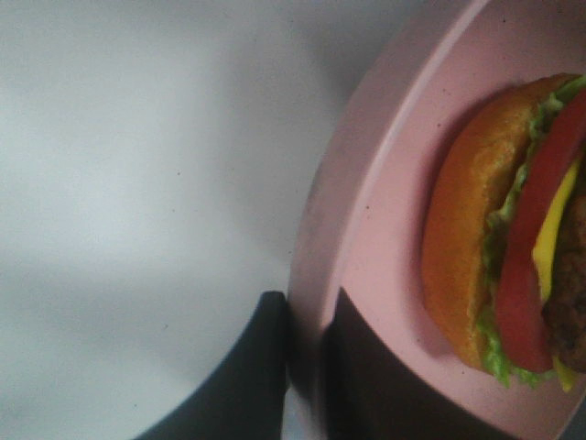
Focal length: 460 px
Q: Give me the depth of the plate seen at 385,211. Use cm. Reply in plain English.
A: Along the camera's viewing axis, the plate seen at 385,211 is 14.4 centimetres out.
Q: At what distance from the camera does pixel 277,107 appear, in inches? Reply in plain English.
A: Measured from the camera, pixel 277,107 is 8.5 inches away.
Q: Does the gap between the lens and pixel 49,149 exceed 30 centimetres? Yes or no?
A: no
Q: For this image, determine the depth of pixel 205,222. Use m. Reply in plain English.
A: The distance between the lens and pixel 205,222 is 0.212 metres.
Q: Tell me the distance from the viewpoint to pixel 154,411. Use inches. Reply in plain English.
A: The range from the camera to pixel 154,411 is 9.1 inches.
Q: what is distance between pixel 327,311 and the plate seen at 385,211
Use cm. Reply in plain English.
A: Going straight from pixel 327,311 to the plate seen at 385,211 covers 5.8 centimetres.
